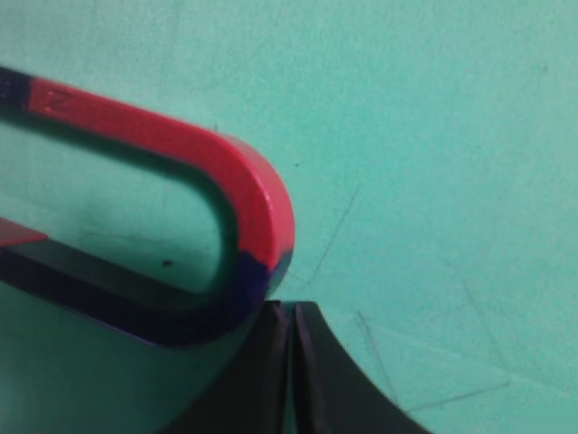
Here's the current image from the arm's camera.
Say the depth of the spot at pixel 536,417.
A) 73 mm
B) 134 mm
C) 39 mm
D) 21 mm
B

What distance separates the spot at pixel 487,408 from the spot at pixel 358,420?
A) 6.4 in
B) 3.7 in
B

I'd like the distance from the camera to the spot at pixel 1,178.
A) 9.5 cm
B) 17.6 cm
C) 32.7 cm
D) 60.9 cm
B

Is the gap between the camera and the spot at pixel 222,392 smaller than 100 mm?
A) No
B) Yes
B

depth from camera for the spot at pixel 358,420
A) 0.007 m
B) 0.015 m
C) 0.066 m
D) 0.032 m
C

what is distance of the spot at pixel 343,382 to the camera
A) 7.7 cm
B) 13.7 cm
A

